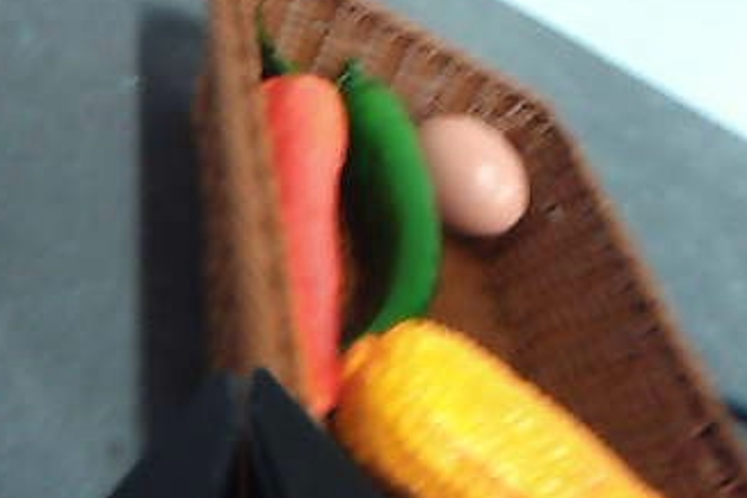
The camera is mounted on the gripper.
What distance is the brown wicker basket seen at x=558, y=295 from the robot's fingertips? [cm]

32.6

What distance is the corn from the robot's fingertips? [cm]

18.3

What distance is the green pepper seen at x=391, y=188 from the robot's fingertips? [cm]

26.9

